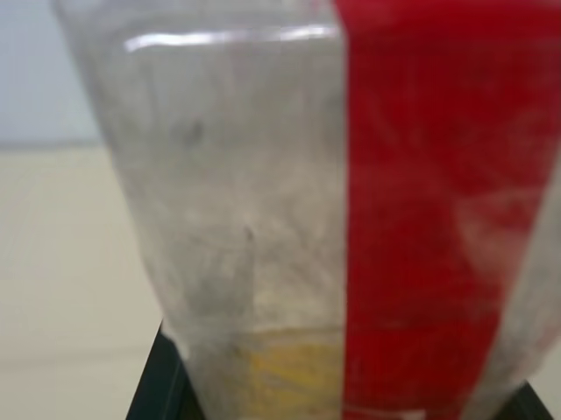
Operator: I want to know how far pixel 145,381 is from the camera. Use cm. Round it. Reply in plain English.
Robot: The z-distance from the camera to pixel 145,381 is 6cm.
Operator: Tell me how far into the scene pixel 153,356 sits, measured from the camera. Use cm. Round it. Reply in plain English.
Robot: The distance from the camera to pixel 153,356 is 7cm.
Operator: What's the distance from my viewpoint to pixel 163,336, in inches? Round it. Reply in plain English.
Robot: In this image, the depth of pixel 163,336 is roughly 3in.
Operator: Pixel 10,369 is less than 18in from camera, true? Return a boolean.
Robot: True
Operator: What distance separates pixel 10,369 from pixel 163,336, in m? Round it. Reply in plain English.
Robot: The direct distance between pixel 10,369 and pixel 163,336 works out to 0.19m.
